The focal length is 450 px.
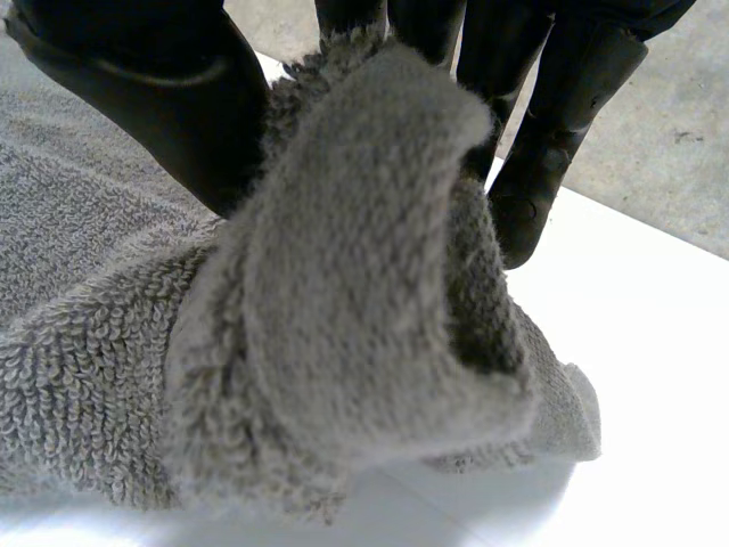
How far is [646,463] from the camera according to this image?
0.190 metres

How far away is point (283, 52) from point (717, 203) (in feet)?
2.065

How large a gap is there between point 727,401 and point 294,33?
2.262 feet

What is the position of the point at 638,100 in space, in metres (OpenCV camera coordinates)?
(0.327, -0.198, 0.522)

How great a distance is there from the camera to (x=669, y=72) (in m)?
0.500

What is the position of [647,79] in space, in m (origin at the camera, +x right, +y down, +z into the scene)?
(0.330, -0.219, 0.511)

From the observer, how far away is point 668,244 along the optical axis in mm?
511

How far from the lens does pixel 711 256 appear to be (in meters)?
0.523

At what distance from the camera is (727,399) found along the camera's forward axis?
0.247 metres

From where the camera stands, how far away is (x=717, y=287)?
0.425 metres

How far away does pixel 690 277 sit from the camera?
43.1cm

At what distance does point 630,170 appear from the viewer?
0.551 m

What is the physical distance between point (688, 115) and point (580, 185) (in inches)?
5.23

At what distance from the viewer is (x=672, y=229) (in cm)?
55.4

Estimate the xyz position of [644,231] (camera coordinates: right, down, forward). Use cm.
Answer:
(33.4, -4.5, 52.4)
